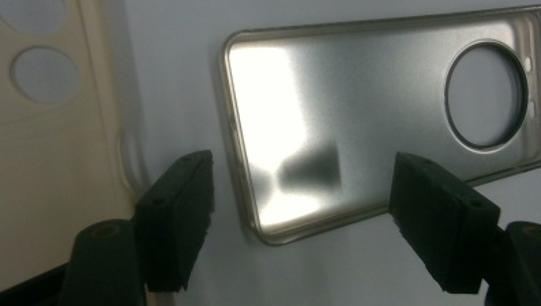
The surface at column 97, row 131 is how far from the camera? approximately 100 mm
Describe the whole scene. A shiny grey phone case with a round cutout lies on a plain, pale surface. To its left is part of a beige item with round holes that looks like another phone case. Two dark gripper fingers reach in from the bottom of the view.
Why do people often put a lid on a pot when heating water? A lid keeps heat in, so the water boils sooner.
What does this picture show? It shows a grey phone case on a pale surface, with a beige item beside it and dark gripper fingers in front.
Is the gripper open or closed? It is open.
